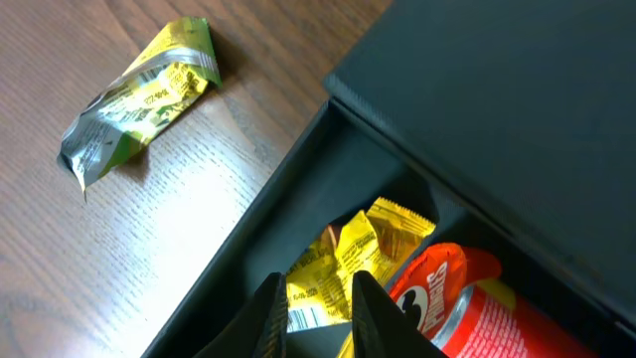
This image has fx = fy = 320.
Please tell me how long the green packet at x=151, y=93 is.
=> 108 mm
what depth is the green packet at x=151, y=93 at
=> 168 mm
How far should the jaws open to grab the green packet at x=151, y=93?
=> 36 mm
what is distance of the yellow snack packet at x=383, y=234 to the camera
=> 160 mm
